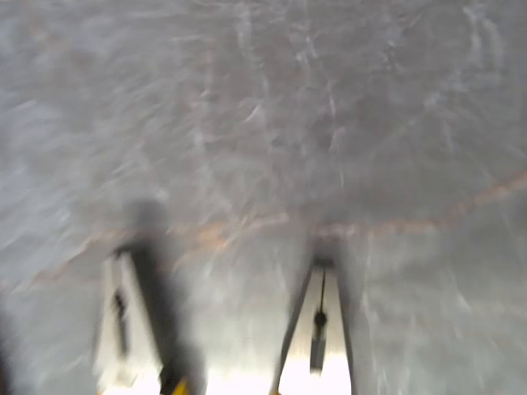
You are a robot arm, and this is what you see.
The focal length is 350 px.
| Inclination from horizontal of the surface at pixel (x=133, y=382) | 1° |
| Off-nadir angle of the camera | 13° |
